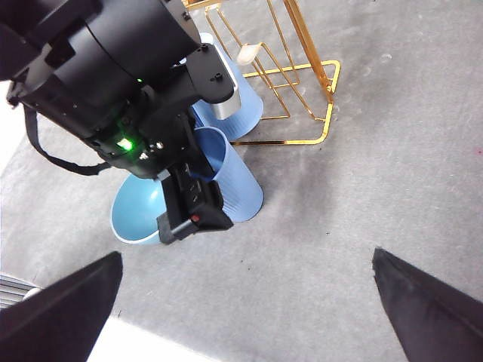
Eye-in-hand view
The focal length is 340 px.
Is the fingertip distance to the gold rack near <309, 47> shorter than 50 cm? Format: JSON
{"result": true}
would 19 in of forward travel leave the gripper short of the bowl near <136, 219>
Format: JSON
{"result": false}
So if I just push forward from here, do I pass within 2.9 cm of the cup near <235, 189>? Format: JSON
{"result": false}
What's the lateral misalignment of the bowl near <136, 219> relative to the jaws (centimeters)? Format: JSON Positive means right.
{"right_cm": -15.3}
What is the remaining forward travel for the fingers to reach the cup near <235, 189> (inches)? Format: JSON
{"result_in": 8.6}
